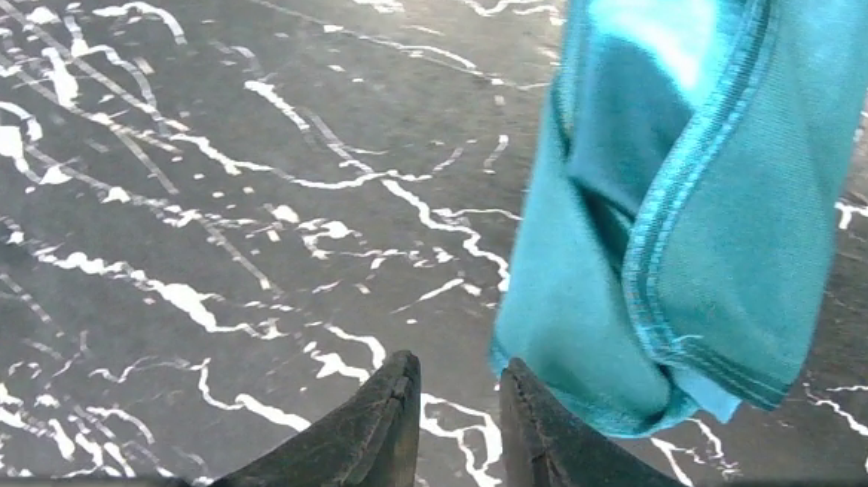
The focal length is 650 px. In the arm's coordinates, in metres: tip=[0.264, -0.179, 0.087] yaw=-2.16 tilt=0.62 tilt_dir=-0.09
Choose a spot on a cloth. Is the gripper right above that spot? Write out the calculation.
Cloth: pixel (730, 14)
Where the gripper would land: (511, 293)
Offset right in the picture: about 0.051 m
Offset up in the picture: about 0.076 m
Picture right, in the arm's axes = (cos(yaw), sin(yaw)) = (cos(-2.16), sin(-2.16)) = (-0.556, -0.831)
Picture up, in the arm's axes = (-sin(yaw), cos(yaw)) = (0.831, -0.556)
Move = offset right * picture right + offset up * picture up = 0.051 * (-0.556, -0.831) + 0.076 * (0.831, -0.556) = (0.035, -0.085) m
New position = tip + move = (0.264, -0.179) + (0.035, -0.085) = (0.299, -0.264) m
Distance to move = sqrt(0.035^2 + (-0.085)^2) = 0.092 m
Lined up (within 0.02 m)? 0.092 >= 0.02, so no
